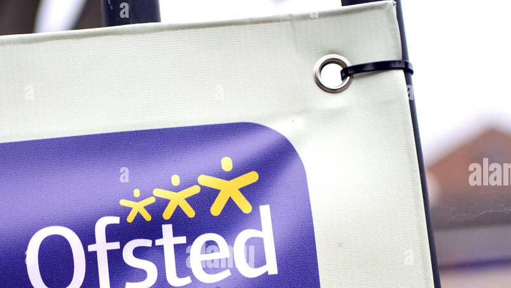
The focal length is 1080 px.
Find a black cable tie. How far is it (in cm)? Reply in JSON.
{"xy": [375, 67], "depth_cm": 65.1}
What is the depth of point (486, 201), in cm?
78.3
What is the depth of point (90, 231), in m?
0.64
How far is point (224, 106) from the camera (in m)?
0.65
